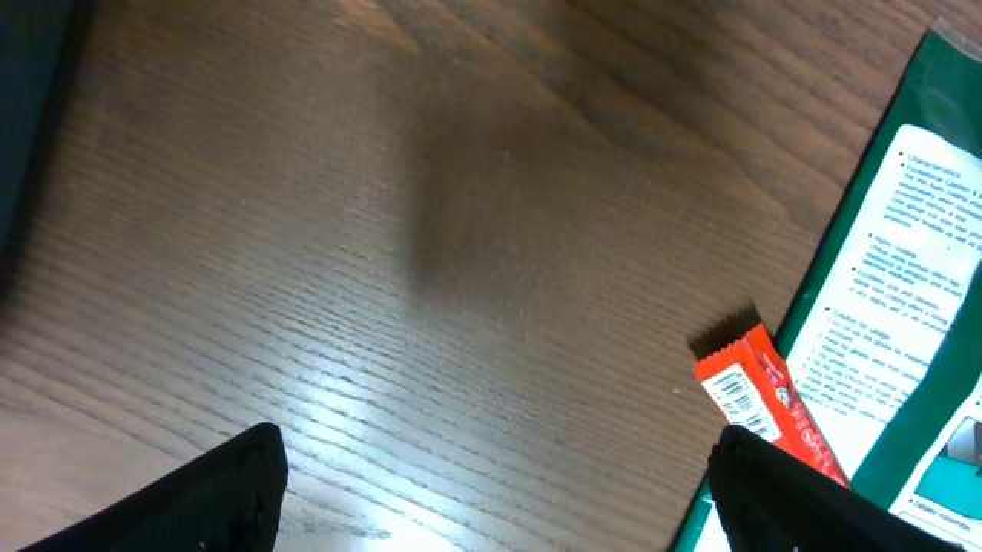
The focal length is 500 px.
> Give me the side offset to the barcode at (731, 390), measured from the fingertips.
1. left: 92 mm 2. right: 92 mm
2. right: 92 mm
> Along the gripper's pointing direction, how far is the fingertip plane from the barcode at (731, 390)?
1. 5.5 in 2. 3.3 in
2. 3.3 in
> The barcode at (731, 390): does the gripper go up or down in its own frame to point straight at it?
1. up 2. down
2. down
